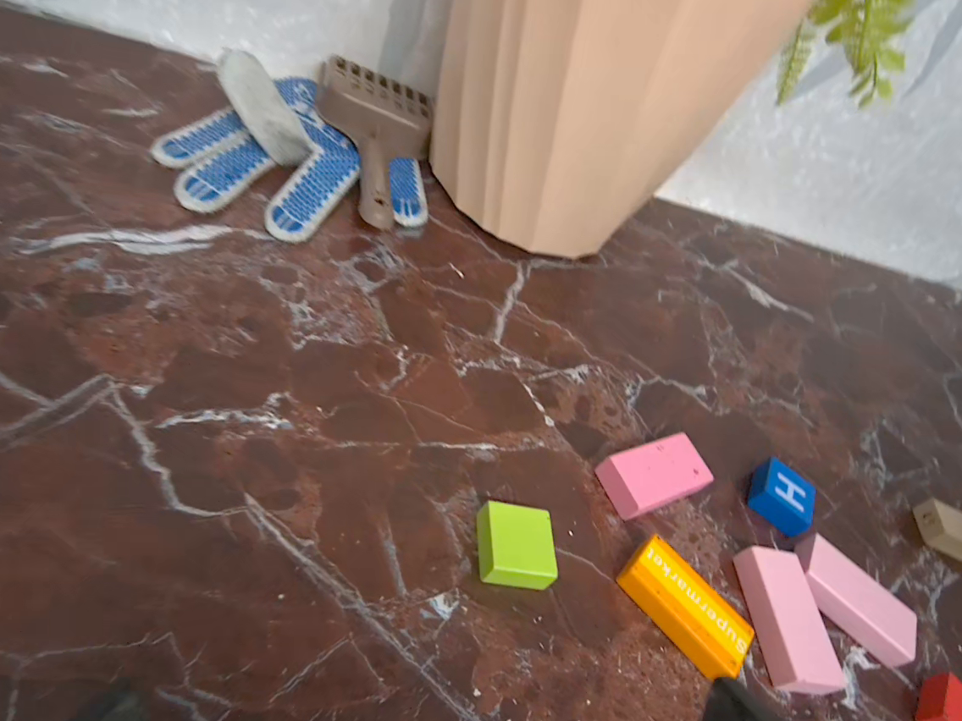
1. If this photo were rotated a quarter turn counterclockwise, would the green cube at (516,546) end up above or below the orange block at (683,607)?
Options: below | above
below
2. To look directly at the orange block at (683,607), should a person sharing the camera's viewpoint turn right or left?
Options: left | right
right
